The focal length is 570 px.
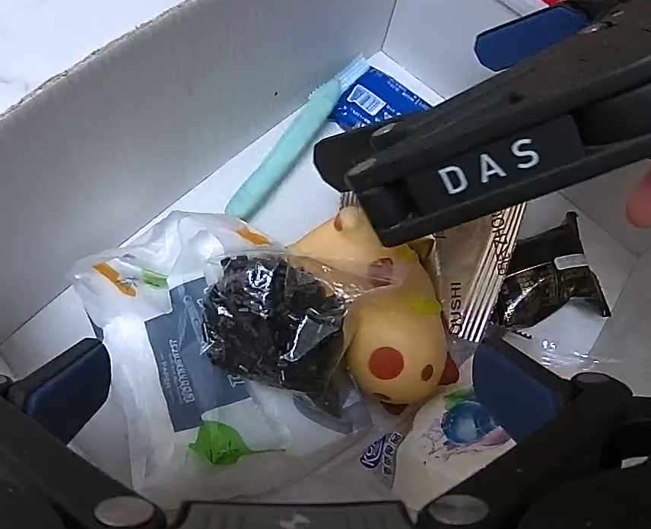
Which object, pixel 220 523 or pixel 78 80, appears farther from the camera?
pixel 78 80

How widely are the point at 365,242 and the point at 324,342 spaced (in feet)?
0.125

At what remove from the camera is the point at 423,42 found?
0.299 metres

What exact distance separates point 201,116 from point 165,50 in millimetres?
49

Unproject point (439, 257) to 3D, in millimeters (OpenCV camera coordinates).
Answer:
(45, -2, 221)

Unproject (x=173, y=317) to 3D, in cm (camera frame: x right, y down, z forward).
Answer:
(-5.4, 2.0, 19.9)

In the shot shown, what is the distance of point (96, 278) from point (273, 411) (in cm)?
8.4

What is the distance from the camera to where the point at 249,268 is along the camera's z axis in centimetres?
18.0

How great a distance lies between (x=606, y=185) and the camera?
273 millimetres

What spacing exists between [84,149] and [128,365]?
85 mm

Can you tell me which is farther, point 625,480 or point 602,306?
point 602,306

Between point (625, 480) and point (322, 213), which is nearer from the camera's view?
point (625, 480)

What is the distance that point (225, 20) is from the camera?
199 millimetres

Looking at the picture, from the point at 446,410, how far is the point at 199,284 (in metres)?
0.097

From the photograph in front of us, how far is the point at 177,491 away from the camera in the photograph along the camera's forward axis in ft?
0.575

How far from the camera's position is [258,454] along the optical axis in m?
0.182

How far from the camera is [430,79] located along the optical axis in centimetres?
31.4

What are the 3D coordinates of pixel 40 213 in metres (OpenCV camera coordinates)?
(-0.103, -0.017, 0.187)

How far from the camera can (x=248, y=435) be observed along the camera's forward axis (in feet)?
0.587

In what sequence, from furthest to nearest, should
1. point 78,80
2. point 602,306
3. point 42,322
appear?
point 602,306
point 42,322
point 78,80

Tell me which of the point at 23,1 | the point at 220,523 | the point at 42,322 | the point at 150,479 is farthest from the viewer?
the point at 23,1

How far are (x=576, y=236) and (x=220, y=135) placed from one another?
0.175 metres

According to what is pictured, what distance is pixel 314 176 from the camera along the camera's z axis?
28.1 centimetres
